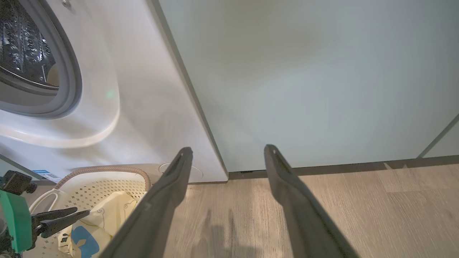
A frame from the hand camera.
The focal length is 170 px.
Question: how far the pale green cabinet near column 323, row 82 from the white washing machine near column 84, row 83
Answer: ~365mm

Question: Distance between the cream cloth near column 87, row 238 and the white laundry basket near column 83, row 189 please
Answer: ~159mm

